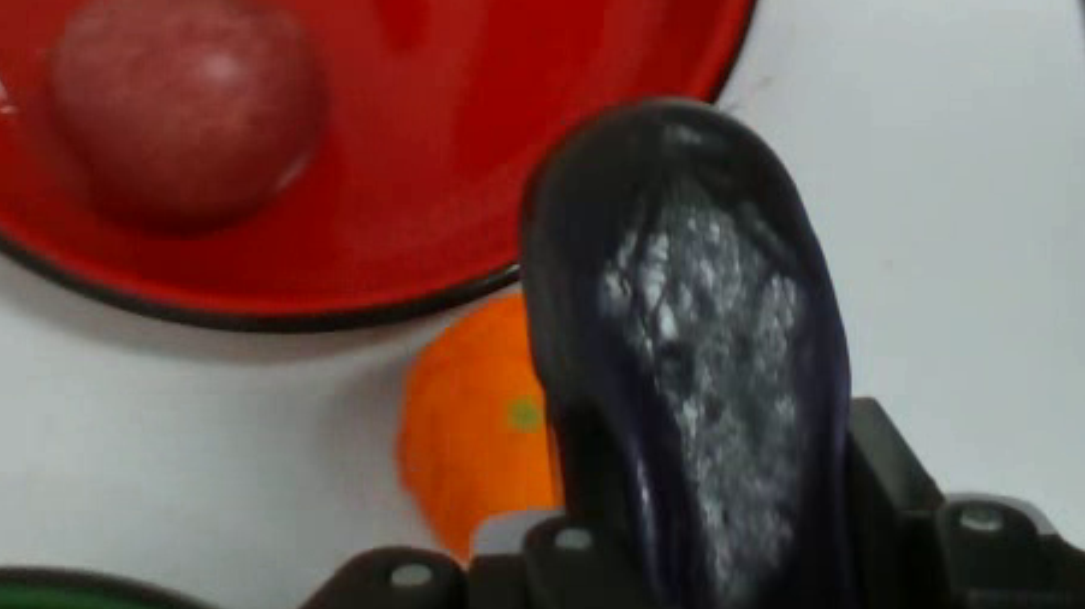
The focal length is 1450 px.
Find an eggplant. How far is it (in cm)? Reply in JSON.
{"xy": [708, 391], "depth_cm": 17.5}
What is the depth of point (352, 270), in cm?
36.6
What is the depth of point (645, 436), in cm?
17.3
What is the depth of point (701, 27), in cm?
37.7
